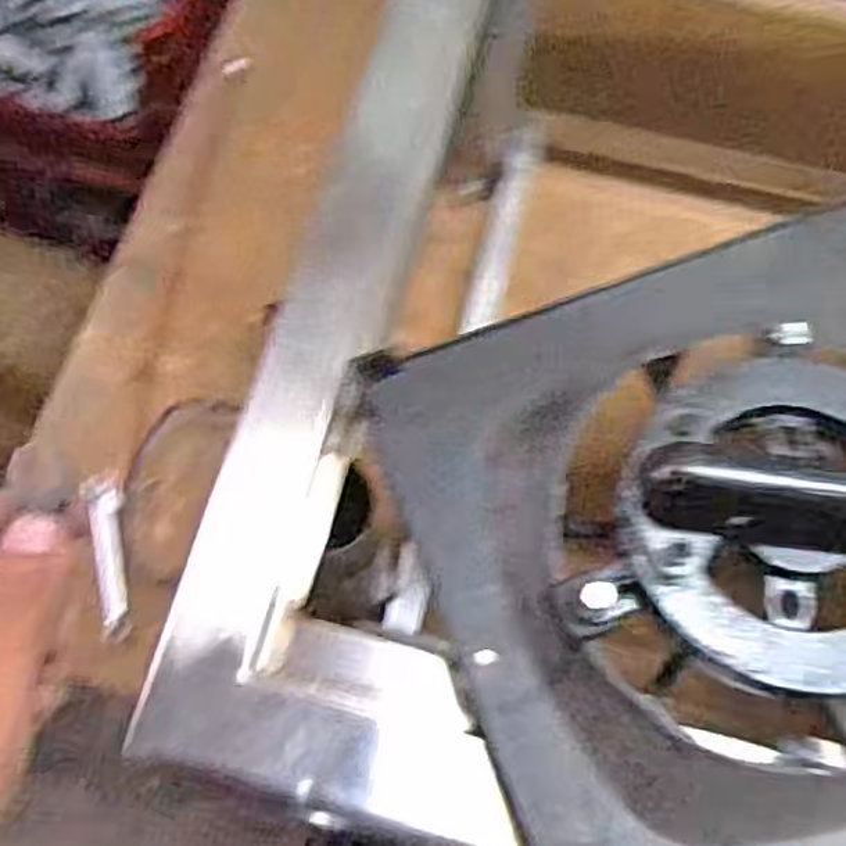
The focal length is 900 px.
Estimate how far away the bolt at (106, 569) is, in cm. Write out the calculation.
Edges: (96, 477), (120, 639)
Actual size ≈ 12.3 cm
Size in pixels = sqrt((120 - 96)^2 + (639 - 477)^2) = 164 px
Distance = focal length * actual size / size in pixels = 900 * 12.3 / 164 = 67.5 cm
